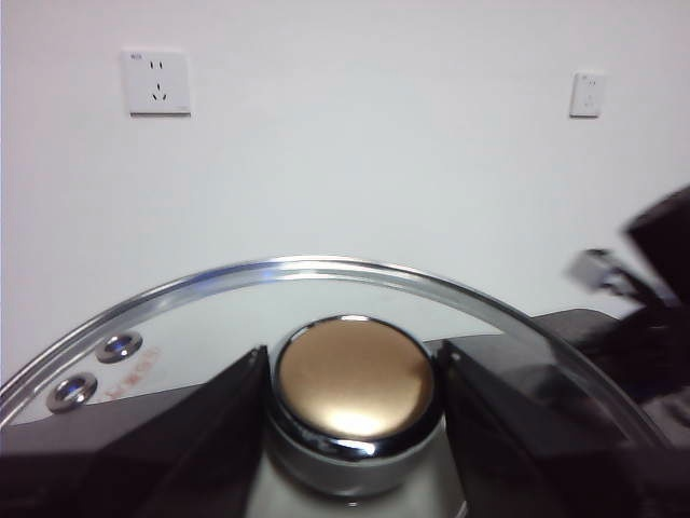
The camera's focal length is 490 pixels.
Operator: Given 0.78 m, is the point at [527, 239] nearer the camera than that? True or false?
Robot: False.
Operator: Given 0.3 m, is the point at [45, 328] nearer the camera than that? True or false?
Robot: False.
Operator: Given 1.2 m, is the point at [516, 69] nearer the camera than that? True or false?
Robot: True.
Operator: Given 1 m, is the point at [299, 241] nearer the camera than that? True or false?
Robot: True.
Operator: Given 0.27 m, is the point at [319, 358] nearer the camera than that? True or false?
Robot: True.
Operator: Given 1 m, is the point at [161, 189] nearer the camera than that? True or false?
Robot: True.
